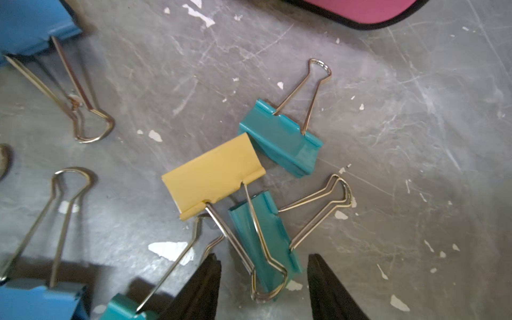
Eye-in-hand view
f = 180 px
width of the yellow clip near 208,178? 25 mm
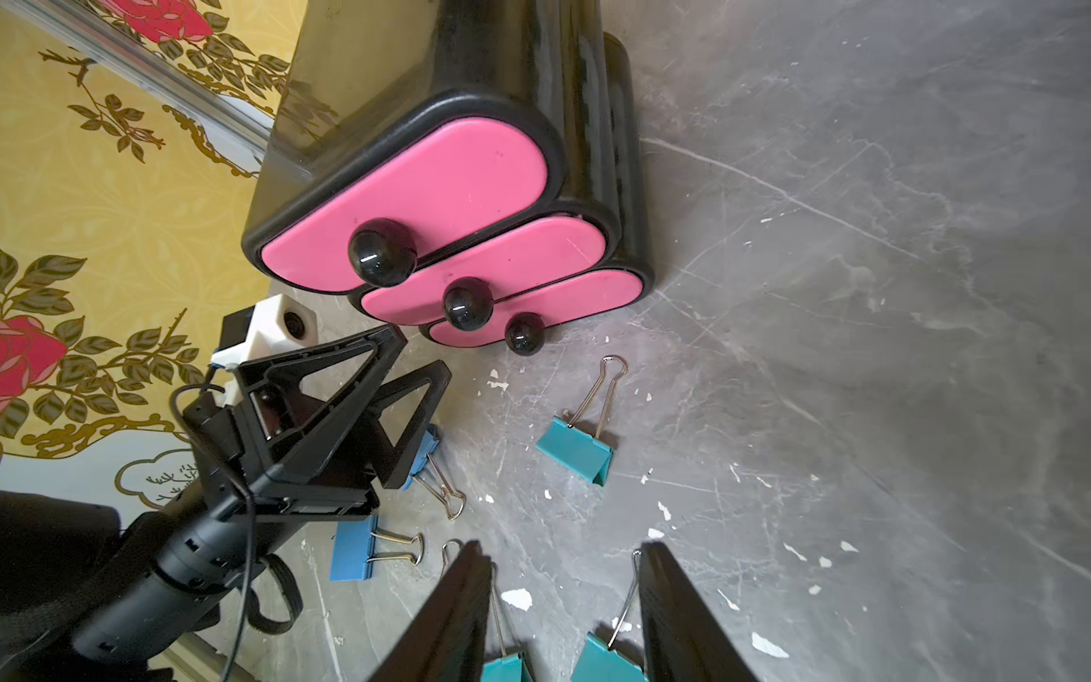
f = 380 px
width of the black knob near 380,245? 29 mm
